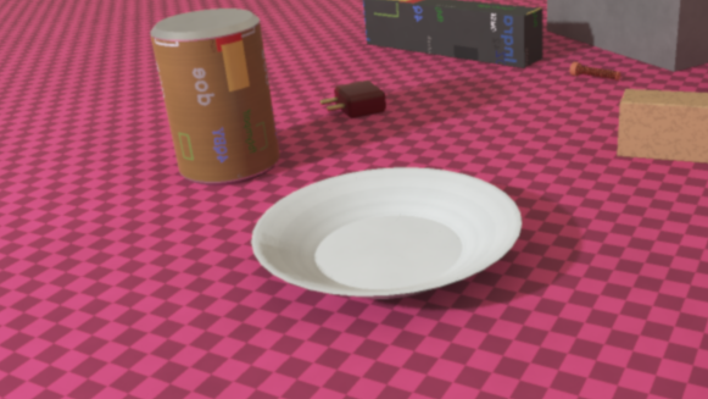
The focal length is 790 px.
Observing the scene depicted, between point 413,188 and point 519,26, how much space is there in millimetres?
305

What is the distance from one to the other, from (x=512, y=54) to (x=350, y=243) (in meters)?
0.37

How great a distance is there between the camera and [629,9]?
73.4 cm

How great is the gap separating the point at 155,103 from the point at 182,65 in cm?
23.9

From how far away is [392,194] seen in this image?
19.71 inches

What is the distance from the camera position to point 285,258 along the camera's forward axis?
43.8 centimetres

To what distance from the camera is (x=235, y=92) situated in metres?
0.54

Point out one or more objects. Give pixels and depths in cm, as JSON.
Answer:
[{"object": "bolt", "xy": [600, 73], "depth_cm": 69.4}, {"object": "plate", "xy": [386, 232], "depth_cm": 47.2}]

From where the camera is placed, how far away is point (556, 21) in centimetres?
84.3

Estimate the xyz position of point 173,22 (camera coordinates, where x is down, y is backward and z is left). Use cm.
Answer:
(-12.1, -55.0, 12.3)

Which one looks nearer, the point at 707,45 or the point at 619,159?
the point at 619,159

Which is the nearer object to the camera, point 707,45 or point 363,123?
point 363,123

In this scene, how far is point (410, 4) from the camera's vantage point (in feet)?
2.68

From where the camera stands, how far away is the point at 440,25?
2.620ft

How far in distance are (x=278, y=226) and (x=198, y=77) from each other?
0.13 meters

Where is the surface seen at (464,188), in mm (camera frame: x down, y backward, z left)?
(-7, -485, -68)

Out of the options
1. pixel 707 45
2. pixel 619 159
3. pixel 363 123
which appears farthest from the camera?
pixel 707 45

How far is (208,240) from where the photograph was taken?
0.49 metres
